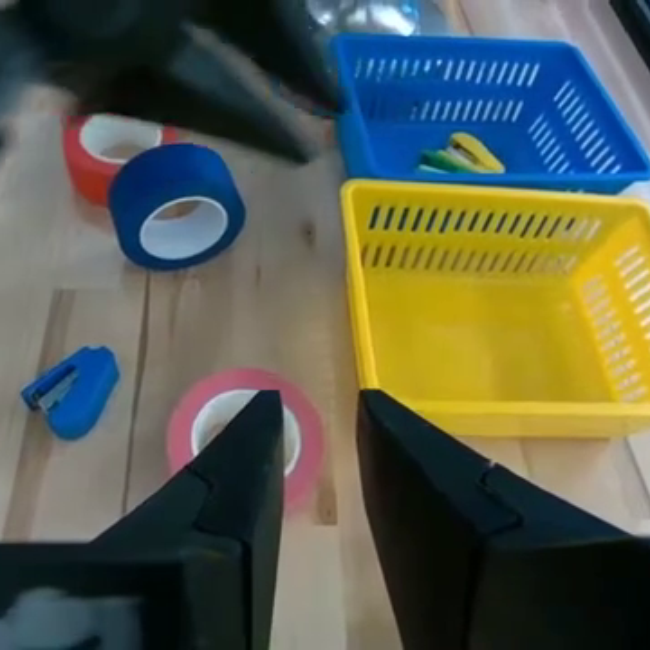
hand lateral shift for the pink tape roll at (221,394) - 33 millimeters left
fingertip-to-yellow tray at (529,331) lateral offset - 119 millimeters right
fingertips to the red roll at (105,138) along approach axis - 238 millimeters
hand move to the blue tape roll at (177,172) - 54 millimeters left, 28 millimeters up and 166 millimeters forward
